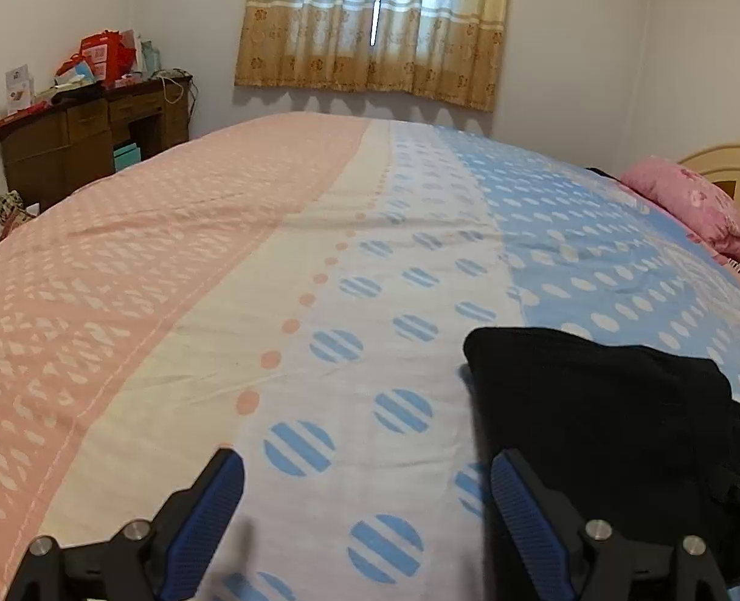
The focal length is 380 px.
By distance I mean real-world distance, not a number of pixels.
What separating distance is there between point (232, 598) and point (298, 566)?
2.9cm

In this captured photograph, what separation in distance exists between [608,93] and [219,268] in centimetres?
252.7

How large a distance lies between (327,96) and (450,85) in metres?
0.713

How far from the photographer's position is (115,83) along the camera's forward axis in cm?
130.0

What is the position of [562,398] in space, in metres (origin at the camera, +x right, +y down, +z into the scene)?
(0.106, 0.051, 0.181)

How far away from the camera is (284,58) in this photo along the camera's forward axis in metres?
1.805

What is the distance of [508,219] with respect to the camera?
1.607 ft

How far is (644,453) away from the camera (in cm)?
15.4

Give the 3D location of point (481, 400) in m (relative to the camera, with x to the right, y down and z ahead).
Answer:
(0.058, 0.050, 0.183)

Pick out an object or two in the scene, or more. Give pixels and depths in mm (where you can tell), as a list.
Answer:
- pink pillow (687, 208)
- wooden desk (84, 129): 1140 mm
- striped-dot bedspread (194, 305): 228 mm
- pants (619, 415): 174 mm

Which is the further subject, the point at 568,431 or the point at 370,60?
the point at 370,60

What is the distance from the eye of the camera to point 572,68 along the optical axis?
1694 millimetres

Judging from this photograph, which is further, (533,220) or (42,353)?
(533,220)

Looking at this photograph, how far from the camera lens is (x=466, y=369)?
217 millimetres

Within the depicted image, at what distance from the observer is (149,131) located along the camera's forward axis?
1.736 metres

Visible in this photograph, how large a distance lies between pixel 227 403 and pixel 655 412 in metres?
0.254

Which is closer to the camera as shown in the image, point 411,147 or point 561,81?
point 411,147

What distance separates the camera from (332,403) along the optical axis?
17.9cm
